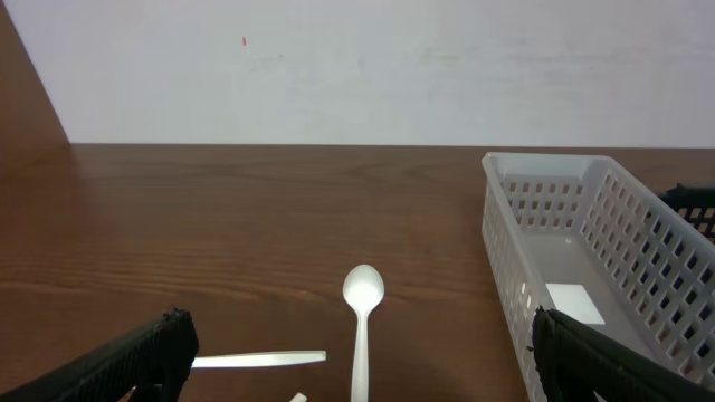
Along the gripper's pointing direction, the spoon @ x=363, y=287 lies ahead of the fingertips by 7.2 inches.
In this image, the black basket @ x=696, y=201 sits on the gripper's right.
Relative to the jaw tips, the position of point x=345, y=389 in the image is lower.
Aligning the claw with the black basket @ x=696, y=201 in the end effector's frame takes 11.4 inches to the right and 2.5 inches down.
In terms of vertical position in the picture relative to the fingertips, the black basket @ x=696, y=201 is further up.
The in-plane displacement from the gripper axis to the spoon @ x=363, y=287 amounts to 0.1 inches to the right and 5.4 inches down.
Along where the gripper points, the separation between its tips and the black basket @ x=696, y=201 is 8.2 inches.
